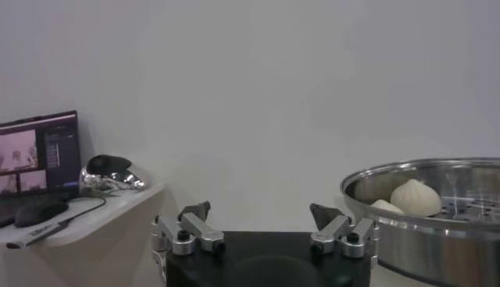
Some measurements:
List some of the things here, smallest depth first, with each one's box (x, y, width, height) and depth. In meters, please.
1. metal steamer pot: [341, 158, 159, 129], 0.249 m
2. white steamed bun: [371, 200, 32, 14], 0.381 m
3. white steamed bun: [390, 179, 51, 37], 0.424 m
4. black computer mouse: [14, 201, 55, 26], 0.536 m
5. silver foil object: [80, 157, 68, 35], 0.698 m
6. laptop: [0, 111, 81, 108], 0.792 m

